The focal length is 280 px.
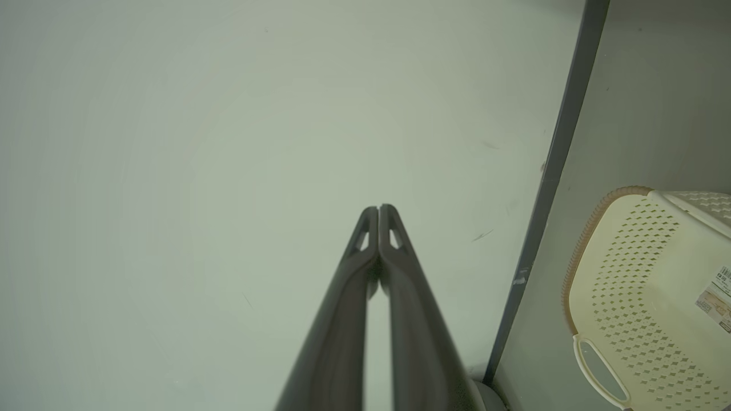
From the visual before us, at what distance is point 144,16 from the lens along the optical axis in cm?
39.1

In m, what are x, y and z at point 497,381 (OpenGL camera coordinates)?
(0.514, -0.699, -1.093)

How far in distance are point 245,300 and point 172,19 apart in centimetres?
63.0

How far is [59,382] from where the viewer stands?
0.852 meters

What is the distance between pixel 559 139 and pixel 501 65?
22.1cm

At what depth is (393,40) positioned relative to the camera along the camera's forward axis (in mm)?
455

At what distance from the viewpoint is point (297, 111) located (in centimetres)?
50.0

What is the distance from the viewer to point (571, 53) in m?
0.496

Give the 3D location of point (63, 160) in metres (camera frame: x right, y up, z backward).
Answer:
(-0.548, 0.078, -0.481)

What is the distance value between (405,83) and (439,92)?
0.217ft

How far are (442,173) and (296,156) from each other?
30.8cm

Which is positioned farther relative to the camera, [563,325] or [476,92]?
[563,325]

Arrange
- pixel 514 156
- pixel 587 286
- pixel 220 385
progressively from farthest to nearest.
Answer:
pixel 220 385, pixel 514 156, pixel 587 286

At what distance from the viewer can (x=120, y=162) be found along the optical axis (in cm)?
49.9

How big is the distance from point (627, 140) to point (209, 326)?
1.038 m

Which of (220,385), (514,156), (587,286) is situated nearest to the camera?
(587,286)

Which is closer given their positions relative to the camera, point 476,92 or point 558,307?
point 476,92

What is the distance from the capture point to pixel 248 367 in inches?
36.35

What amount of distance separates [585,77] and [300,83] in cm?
52.8

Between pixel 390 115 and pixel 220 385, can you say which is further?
pixel 220 385

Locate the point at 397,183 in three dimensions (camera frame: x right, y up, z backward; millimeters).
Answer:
(66, 44, -610)

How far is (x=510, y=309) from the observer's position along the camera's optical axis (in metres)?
0.915

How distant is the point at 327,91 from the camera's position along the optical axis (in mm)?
489
